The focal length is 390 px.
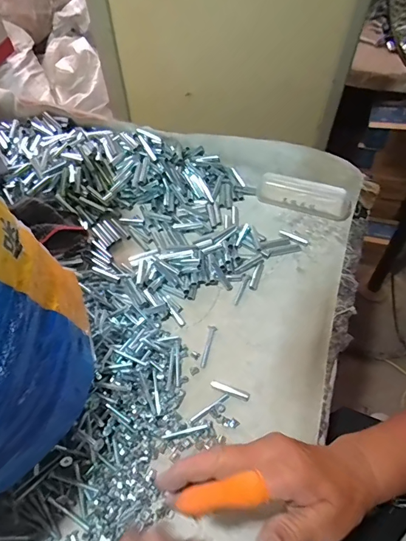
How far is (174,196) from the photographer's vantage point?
24.98 inches

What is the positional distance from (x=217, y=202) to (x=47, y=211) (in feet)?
0.844

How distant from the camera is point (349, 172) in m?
0.612

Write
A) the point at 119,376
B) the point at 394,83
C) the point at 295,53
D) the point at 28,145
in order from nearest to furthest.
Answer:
the point at 119,376 < the point at 28,145 < the point at 295,53 < the point at 394,83

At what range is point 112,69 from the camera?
2.349ft

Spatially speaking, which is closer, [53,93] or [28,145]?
[28,145]

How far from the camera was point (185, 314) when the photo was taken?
0.526 meters

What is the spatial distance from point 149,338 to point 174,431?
0.114m

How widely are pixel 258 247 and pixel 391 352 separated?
816 millimetres

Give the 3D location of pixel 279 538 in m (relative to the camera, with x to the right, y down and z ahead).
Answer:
(0.055, 0.192, 0.277)

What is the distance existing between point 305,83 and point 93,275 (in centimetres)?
62.8

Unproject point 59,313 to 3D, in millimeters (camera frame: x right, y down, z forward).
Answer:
(-125, 37, 337)

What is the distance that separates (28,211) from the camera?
53.5 cm

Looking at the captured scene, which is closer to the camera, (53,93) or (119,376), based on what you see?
(119,376)

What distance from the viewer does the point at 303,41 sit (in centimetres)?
74.8

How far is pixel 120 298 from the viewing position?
52.5cm

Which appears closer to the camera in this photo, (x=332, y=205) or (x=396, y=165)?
(x=332, y=205)

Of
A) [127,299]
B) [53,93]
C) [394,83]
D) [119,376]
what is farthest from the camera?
[394,83]

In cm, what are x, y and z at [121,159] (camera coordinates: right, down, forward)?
(-13.8, -18.8, 65.6)

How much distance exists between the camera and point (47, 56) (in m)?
0.977

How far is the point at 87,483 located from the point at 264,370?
23.3cm

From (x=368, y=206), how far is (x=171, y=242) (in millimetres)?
323

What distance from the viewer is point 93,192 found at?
0.628 meters
